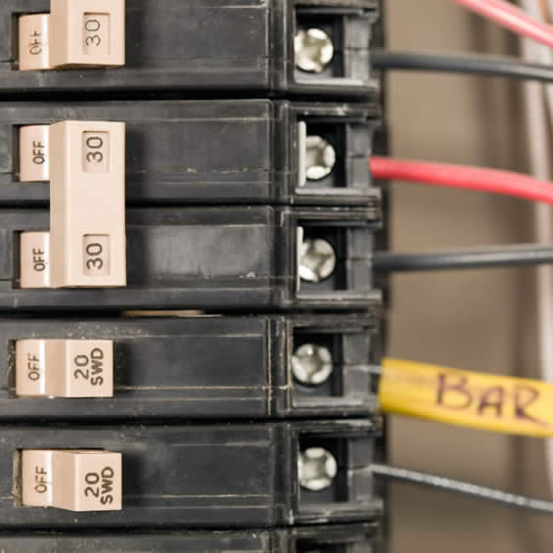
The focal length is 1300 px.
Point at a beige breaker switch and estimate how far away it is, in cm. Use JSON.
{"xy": [76, 204], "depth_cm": 22.7}
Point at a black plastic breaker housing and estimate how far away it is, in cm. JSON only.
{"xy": [203, 475], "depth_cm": 23.3}
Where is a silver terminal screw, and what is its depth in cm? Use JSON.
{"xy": [312, 50], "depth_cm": 24.1}
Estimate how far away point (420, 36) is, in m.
0.300
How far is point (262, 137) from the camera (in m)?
0.234
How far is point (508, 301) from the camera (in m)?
0.293
